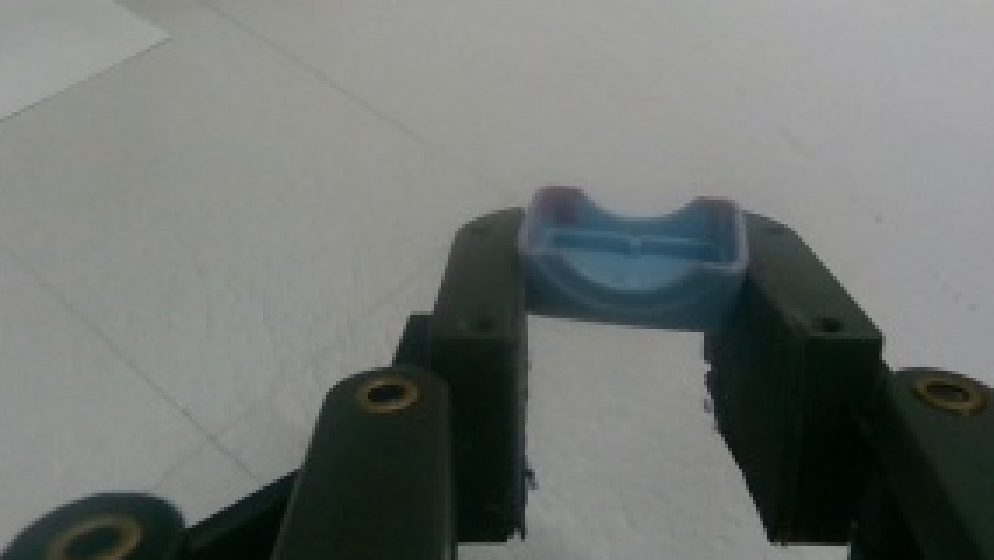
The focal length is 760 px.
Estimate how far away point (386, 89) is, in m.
0.22
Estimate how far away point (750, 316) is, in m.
0.09
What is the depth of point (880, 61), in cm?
28.2
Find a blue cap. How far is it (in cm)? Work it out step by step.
Location: (624, 253)
Opposite edges: (521, 245), (744, 270)
Size in the image = √((744 - 521)² + (270 - 245)²) = 224 px
Actual size ≈ 2.7 cm
Depth = focal length × actual size / size in the image = 760 × 2.7 / 224 = 9.2 cm
